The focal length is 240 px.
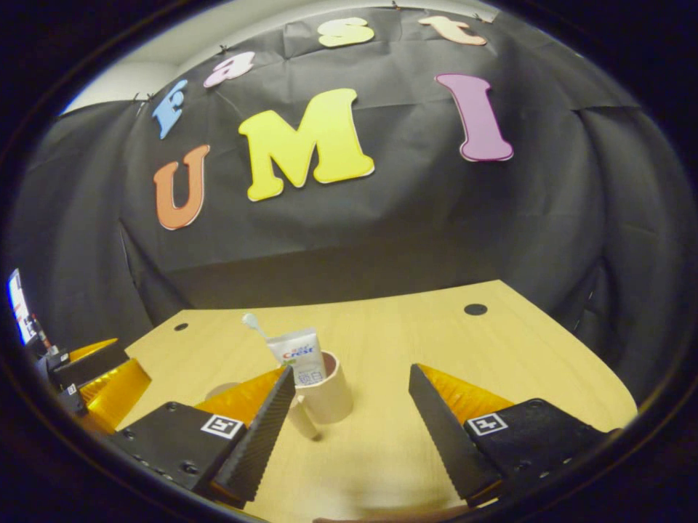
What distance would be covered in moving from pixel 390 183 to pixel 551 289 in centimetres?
60.2

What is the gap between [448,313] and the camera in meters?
0.469

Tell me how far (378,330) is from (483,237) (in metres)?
0.370

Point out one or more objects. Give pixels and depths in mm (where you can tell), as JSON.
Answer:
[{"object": "desktop", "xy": [381, 443], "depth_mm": 189}, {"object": "toothpaste", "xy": [300, 355], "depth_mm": 192}, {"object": "toothbrush", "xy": [252, 322]}, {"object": "cup", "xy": [331, 399], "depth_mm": 216}]

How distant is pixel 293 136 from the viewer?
538 mm

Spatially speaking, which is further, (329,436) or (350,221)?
(350,221)

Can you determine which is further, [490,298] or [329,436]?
[490,298]

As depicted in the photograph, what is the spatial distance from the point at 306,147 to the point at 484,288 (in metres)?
0.636

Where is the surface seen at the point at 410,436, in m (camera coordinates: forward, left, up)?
(0.192, -0.071, -0.233)

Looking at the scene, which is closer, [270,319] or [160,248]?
[270,319]

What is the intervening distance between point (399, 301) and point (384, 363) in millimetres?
255

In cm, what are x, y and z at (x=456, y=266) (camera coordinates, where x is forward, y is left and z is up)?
(56.5, -28.0, -1.3)

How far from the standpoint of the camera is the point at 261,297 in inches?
26.34

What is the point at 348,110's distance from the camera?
49.4cm

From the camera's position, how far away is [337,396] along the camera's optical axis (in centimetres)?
22.3

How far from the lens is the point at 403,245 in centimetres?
56.5

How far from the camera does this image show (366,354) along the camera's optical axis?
0.384m

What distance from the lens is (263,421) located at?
0.248 ft
